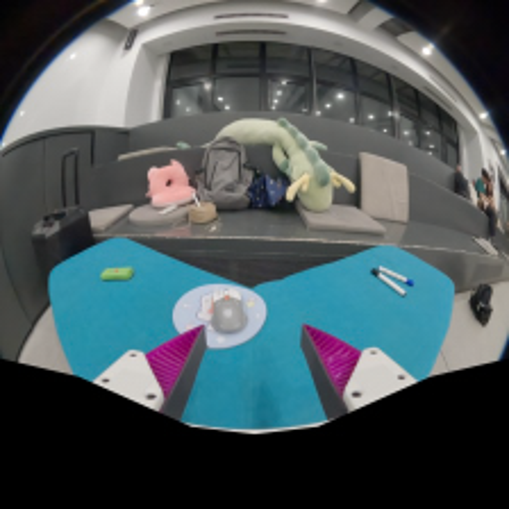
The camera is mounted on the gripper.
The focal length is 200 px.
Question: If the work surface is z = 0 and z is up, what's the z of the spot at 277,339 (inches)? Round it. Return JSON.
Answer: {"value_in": 0}

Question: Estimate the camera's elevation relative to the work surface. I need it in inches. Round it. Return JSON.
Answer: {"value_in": 12}

